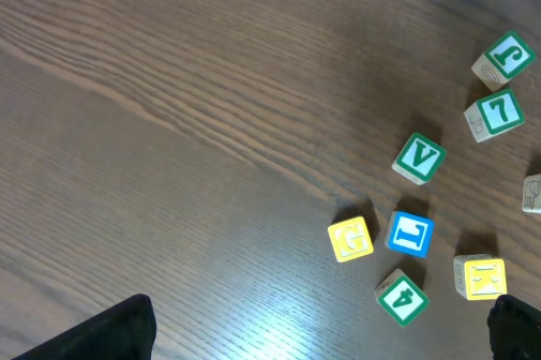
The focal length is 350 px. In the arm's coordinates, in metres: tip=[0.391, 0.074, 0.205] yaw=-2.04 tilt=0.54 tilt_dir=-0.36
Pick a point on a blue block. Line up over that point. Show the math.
Blue block: pixel (409, 231)
Where the gripper would land: (332, 253)
Error right in the picture ≈ 0.060 m
Error up in the picture ≈ 0.018 m
Picture right, in the arm's axes = (cos(yaw), sin(yaw)) = (cos(-2.04), sin(-2.04)) = (-0.452, -0.892)
Picture up, in the arm's axes = (-sin(yaw), cos(yaw)) = (0.892, -0.452)
Move = error right × picture right + error up × picture up = 0.060 × (-0.452, -0.892) + 0.018 × (0.892, -0.452) = (-0.011, -0.062) m
New position = tip + move = (0.391, 0.074) + (-0.011, -0.062) = (0.380, 0.012) m
Distance to move = √((-0.011)² + (-0.062)²) = 0.063 m
Lined up to begin with (within 0.02 m)? 0.063 ≥ 0.02, so no
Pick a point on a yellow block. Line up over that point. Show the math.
Yellow block: pixel (348, 231)
Where the gripper would land: (332, 253)
Error right in the picture ≈ 0.012 m
Error up in the picture ≈ 0.018 m
Picture right, in the arm's axes = (cos(yaw), sin(yaw)) = (cos(-2.04), sin(-2.04)) = (-0.452, -0.892)
Picture up, in the arm's axes = (-sin(yaw), cos(yaw)) = (0.892, -0.452)
Move = error right × picture right + error up × picture up = 0.012 × (-0.452, -0.892) + 0.018 × (0.892, -0.452) = (0.011, -0.019) m
New position = tip + move = (0.391, 0.074) + (0.011, -0.019) = (0.402, 0.055) m
Distance to move = √(0.011² + (-0.019)²) = 0.022 m
Lined up to begin with (within 0.02 m)? 0.022 ≥ 0.02, so no
